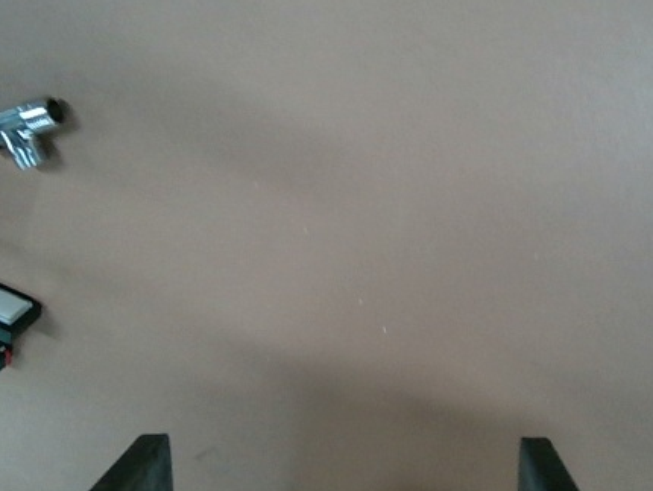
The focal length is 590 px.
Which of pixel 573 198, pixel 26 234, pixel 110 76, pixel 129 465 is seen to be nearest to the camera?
pixel 129 465

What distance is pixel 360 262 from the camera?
0.383 meters

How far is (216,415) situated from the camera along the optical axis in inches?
17.40

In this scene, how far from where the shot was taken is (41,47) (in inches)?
14.63

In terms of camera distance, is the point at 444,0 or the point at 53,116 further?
the point at 53,116

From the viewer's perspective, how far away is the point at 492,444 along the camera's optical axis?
0.413 meters

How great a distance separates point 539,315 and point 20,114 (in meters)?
0.344

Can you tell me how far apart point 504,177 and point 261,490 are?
30.0 cm

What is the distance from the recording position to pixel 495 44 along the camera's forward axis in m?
0.326

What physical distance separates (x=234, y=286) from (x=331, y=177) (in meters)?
0.102

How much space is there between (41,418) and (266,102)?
11.98 inches

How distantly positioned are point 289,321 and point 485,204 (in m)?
0.153

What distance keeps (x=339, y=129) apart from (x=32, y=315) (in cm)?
25.2

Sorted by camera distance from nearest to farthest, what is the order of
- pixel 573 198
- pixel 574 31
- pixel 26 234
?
pixel 574 31 < pixel 573 198 < pixel 26 234

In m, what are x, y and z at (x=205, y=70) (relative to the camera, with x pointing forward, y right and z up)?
(0.359, -0.071, 0.104)

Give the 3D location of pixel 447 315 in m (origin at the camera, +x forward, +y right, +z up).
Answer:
(0.385, 0.081, -0.046)

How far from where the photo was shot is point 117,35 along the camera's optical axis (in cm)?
36.1

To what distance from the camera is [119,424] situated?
0.459 m

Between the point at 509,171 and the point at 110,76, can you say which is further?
the point at 110,76

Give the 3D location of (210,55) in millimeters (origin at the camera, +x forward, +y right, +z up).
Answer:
(356, -68, 112)

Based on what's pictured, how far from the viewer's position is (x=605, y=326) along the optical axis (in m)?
0.370

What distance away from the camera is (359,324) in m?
0.398

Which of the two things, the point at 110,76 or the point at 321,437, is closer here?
the point at 110,76
